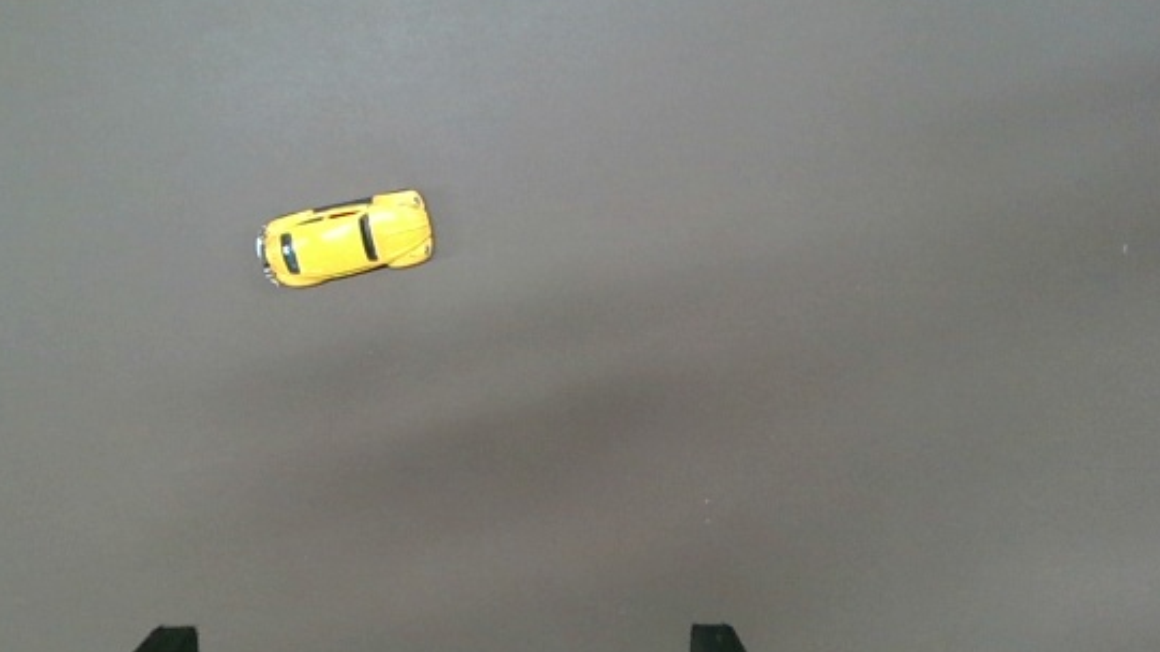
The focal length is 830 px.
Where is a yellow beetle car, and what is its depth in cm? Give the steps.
Location: (348, 239)
Edge pixels: (261, 256), (429, 223)
Apparent size = √((429 - 261)² + (256 - 223)²) = 171 px
Physical size ≈ 10.9 cm
Distance from the camera = focal length · physical size / apparent size = 830 · 10.9 / 171 = 52.9 cm
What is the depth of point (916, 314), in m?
0.569
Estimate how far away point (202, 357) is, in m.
0.555
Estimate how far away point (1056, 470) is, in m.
0.600
